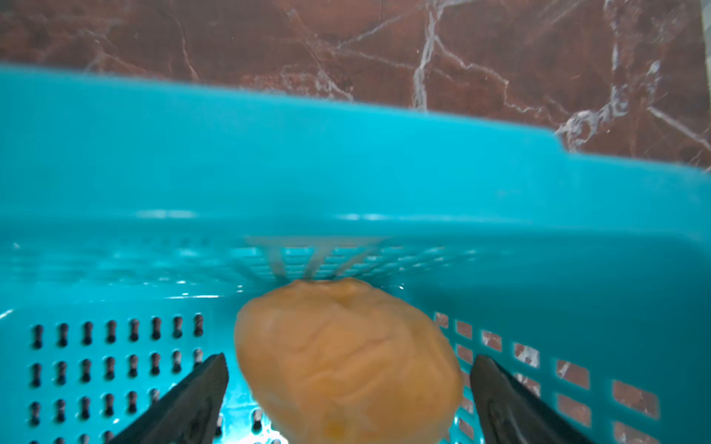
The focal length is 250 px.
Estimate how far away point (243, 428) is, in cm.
12.3
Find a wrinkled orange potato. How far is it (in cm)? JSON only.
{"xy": [349, 366], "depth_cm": 7.7}
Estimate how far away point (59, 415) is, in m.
0.11
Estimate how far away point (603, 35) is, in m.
0.19
